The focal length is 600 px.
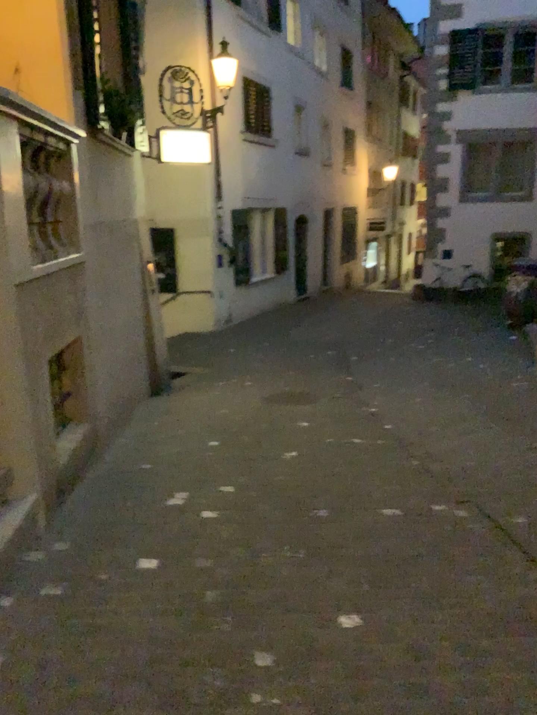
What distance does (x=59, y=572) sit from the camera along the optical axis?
280 centimetres

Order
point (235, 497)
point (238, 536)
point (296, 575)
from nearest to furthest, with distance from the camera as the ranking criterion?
point (296, 575), point (238, 536), point (235, 497)

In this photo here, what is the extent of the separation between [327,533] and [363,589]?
0.61 m

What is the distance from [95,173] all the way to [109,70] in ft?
2.60

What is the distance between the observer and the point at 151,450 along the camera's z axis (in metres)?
4.76

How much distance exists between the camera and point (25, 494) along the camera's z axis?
3.04m

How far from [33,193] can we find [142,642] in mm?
2250

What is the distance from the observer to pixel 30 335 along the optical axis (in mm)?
3064

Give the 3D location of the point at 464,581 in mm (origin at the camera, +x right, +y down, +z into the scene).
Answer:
(917, 1078, 2781)

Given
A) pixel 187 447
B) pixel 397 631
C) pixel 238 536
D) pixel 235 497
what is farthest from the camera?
pixel 187 447

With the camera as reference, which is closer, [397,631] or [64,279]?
[397,631]

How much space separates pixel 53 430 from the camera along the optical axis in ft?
13.1

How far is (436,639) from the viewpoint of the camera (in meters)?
2.33

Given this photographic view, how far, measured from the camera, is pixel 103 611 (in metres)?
2.49

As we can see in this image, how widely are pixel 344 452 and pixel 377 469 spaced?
1.38ft

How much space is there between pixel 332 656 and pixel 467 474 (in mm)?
2375

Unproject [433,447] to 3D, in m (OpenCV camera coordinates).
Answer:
(1.36, 0.79, 4.88)

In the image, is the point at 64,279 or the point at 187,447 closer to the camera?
the point at 64,279

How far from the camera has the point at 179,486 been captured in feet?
13.1

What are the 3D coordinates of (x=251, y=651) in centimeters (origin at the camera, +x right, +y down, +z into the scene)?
(-6, 113, 224)

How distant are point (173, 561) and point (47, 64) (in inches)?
134

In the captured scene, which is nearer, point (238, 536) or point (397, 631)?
point (397, 631)

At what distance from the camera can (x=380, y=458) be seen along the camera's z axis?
4.61m
